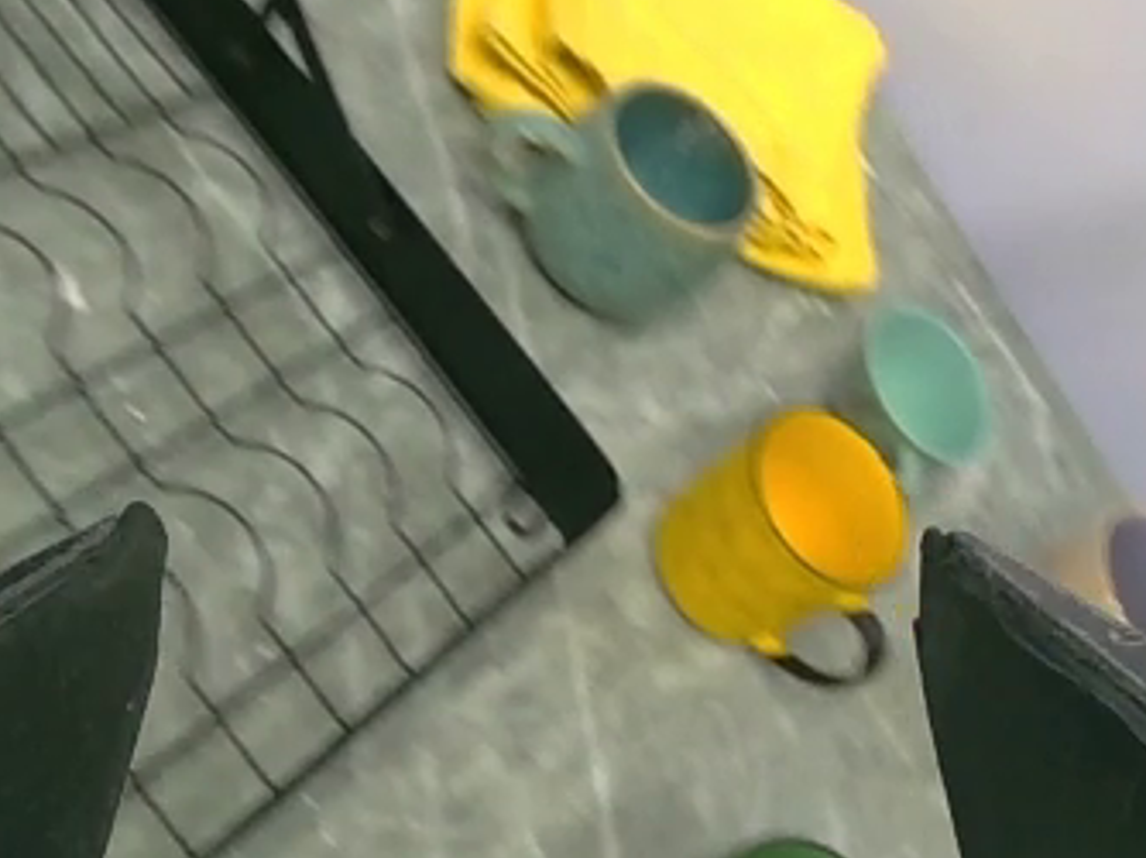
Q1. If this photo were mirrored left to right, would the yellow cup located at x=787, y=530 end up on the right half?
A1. No

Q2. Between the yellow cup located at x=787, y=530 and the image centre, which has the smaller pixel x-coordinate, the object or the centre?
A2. The centre

